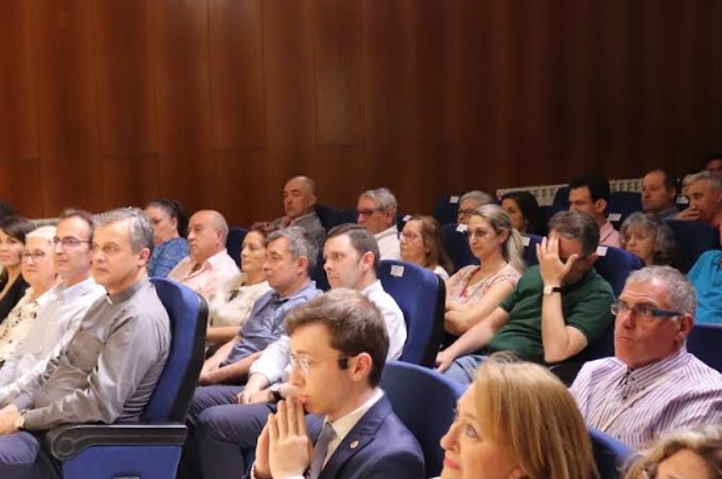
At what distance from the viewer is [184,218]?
6.74m

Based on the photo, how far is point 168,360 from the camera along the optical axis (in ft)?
12.3

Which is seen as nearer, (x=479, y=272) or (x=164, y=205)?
(x=479, y=272)

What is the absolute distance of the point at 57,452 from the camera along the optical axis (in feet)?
11.4

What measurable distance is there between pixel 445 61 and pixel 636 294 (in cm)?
589

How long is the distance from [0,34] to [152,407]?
4080mm

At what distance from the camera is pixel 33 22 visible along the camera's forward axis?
23.9ft

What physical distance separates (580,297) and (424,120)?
4.50 m

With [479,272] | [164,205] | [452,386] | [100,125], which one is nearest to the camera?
[452,386]

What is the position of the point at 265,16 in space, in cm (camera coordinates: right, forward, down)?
(-59, 800, -138)

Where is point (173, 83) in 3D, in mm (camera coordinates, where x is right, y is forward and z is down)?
(-1124, 7735, -935)

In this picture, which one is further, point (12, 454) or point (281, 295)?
point (281, 295)

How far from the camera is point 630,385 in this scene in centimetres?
296

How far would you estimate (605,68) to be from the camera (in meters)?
9.37

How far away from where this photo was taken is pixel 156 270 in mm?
6125

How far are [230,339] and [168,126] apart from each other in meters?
2.97

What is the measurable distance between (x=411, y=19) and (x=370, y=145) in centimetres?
87

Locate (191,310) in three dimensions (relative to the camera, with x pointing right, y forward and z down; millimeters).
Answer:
(-495, 3708, 206)

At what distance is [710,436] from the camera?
64.4 inches

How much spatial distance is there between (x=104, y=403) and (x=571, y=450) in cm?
194

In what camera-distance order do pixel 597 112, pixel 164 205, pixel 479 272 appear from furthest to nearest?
pixel 597 112, pixel 164 205, pixel 479 272

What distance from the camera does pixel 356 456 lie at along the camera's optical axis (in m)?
2.50

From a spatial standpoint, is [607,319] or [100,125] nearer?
[607,319]
